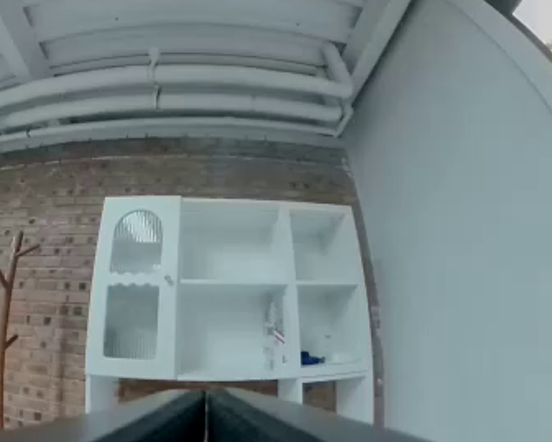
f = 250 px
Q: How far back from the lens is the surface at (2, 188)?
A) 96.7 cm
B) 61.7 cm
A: A)
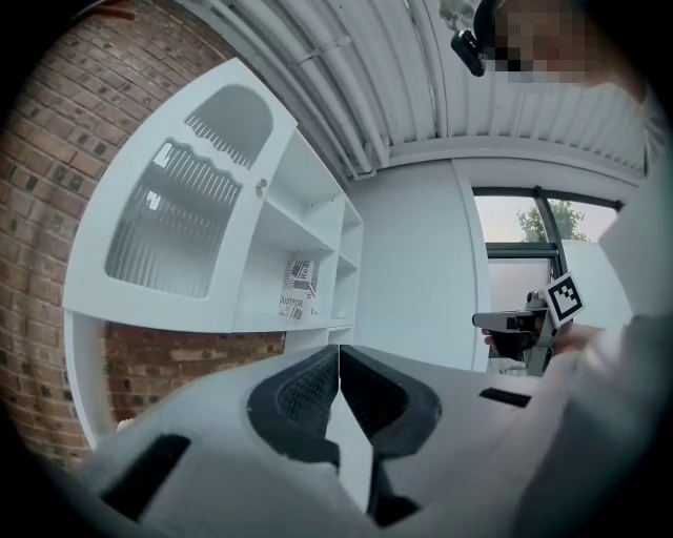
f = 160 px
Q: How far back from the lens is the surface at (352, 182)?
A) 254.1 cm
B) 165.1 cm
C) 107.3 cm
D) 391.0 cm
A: B)
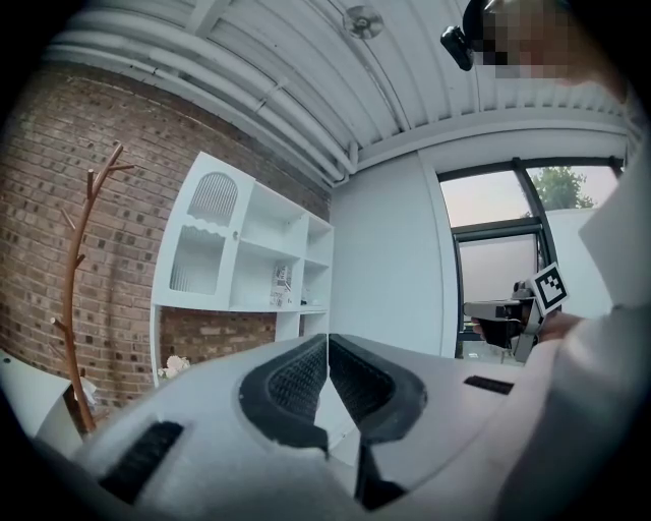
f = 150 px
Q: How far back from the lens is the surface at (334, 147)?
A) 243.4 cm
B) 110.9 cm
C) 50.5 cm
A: B)
